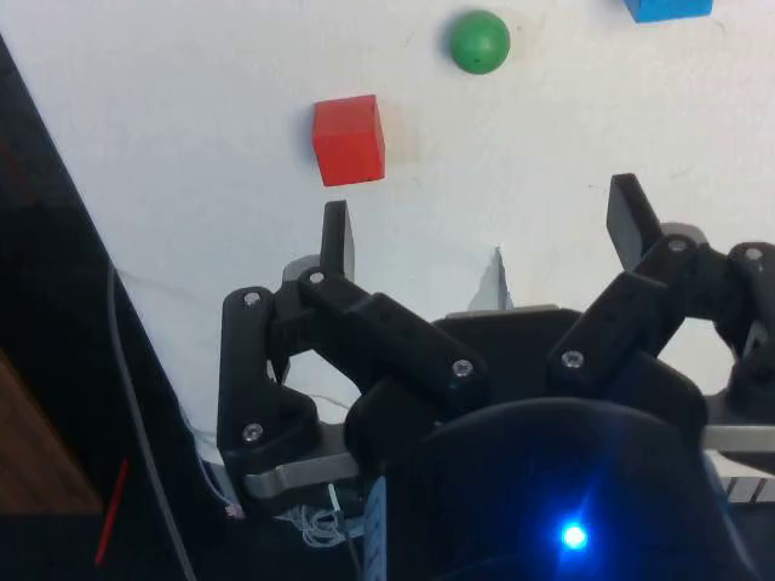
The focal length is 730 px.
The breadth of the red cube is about 5.4 cm.
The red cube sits 55.9 cm from the camera.
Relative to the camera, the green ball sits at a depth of 51.6 cm.
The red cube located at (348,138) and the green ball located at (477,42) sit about 11.7 cm from each other.
